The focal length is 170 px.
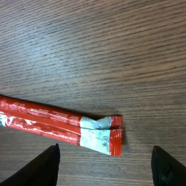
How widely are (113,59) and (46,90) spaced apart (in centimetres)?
6.9

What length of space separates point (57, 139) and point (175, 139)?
100mm

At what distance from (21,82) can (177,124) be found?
14.4 centimetres

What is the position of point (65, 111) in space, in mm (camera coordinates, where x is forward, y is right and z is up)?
(150, -23, -16)

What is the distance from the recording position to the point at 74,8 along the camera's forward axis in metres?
0.13

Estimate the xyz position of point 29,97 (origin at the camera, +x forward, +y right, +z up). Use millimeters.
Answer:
(168, -62, -5)

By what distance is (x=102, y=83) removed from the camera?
136 mm

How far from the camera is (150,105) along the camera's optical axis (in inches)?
4.90

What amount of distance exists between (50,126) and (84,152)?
0.127 feet

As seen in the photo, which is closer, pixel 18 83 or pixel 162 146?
pixel 162 146

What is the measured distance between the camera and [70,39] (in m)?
0.14

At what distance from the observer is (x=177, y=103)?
11.7 centimetres

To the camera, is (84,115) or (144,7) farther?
(84,115)

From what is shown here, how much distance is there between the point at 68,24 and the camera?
13.7 cm

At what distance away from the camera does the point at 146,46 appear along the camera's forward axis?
0.386 feet

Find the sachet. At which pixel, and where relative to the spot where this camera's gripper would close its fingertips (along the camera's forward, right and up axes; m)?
(49, 124), offset (0.058, -0.045, 0.007)

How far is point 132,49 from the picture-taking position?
0.400 ft

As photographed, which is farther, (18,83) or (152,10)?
(18,83)
